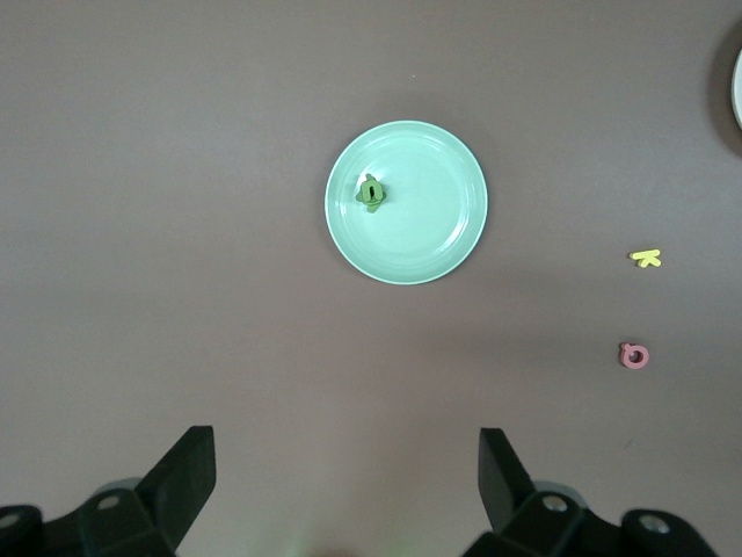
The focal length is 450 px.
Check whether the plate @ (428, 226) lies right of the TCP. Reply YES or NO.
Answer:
YES
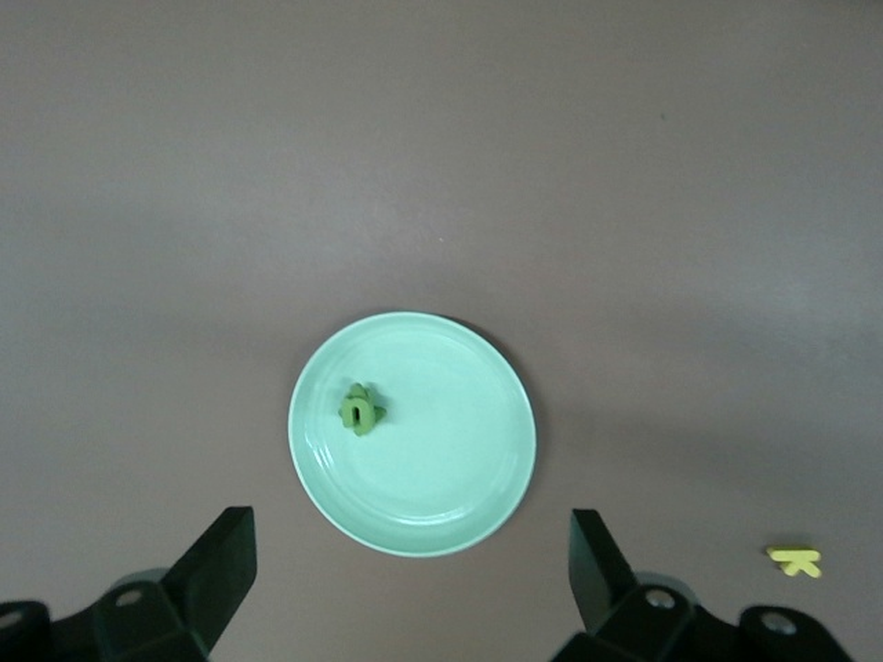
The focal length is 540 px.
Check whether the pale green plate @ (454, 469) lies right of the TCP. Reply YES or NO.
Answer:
YES
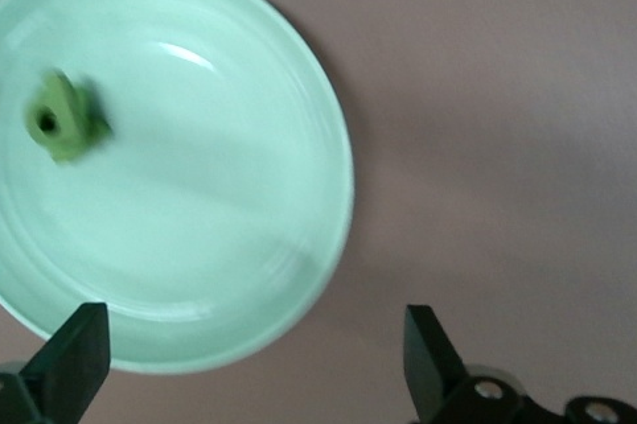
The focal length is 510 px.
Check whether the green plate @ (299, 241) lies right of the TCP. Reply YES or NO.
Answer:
YES
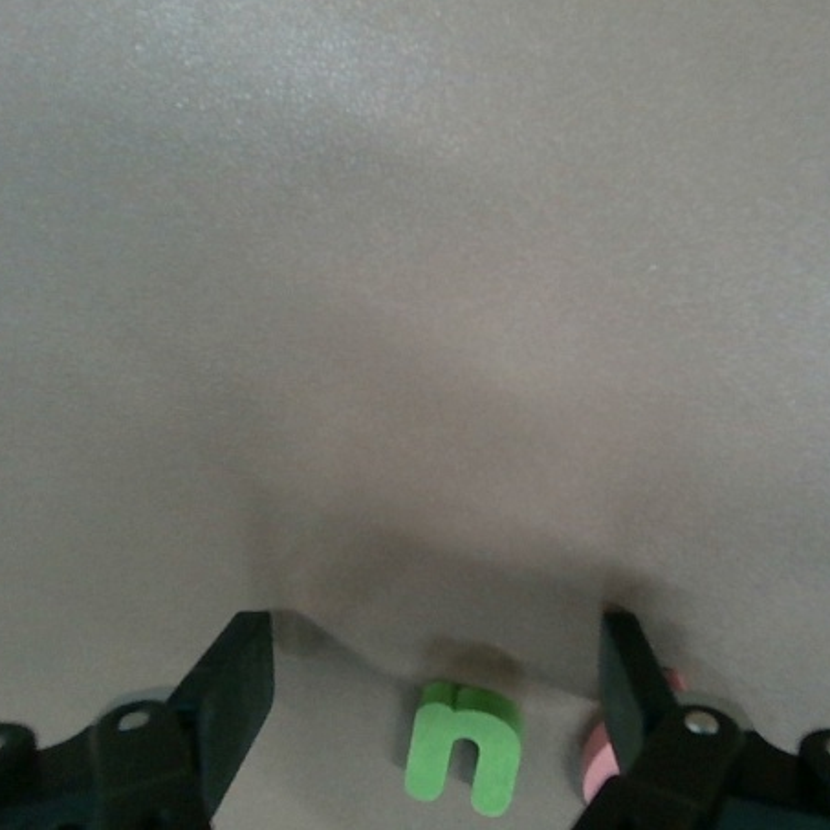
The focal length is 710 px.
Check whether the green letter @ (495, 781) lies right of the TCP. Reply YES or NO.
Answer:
YES
